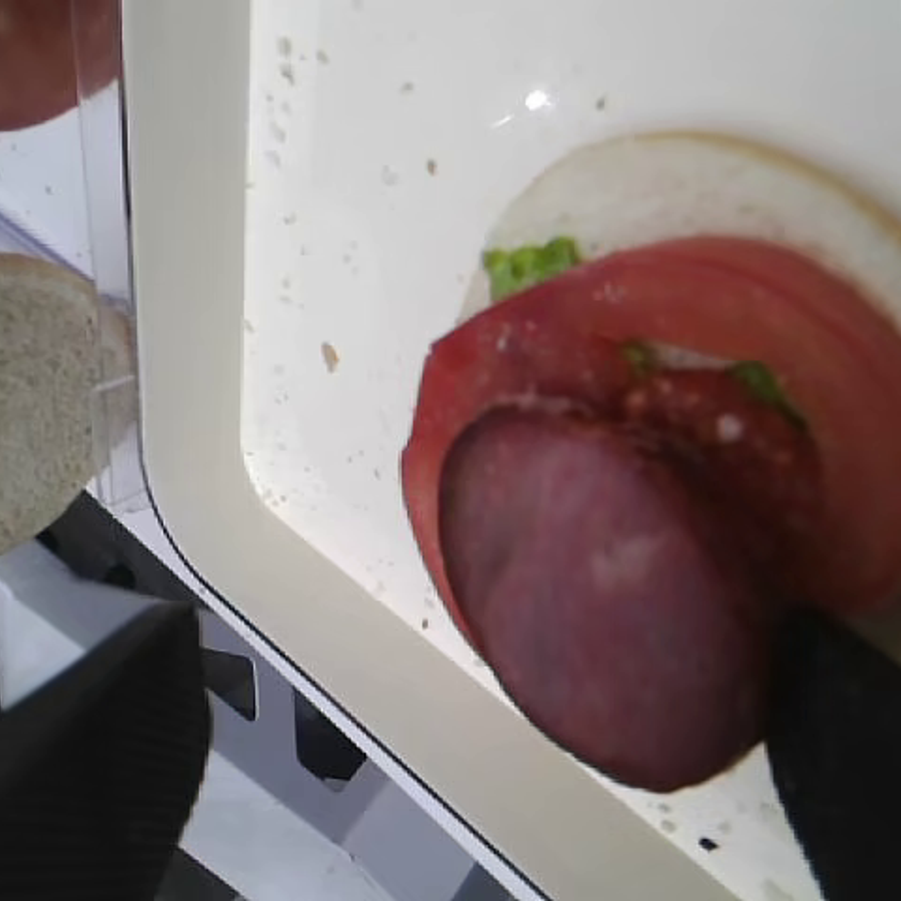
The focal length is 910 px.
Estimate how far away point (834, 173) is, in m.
0.123
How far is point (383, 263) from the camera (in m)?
0.188
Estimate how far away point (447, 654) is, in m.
0.225
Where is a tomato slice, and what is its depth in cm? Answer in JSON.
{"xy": [879, 385], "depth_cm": 10.9}
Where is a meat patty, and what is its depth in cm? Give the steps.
Location: (607, 601)
Opposite edges: (487, 415), (723, 768)
Size in pixels = √((723 - 487)² + (768 - 415)²) = 425 px
Real size ≈ 5.6 cm
Distance from the camera = focal length × real size / size in pixels = 910 × 5.6 / 425 = 12.0 cm
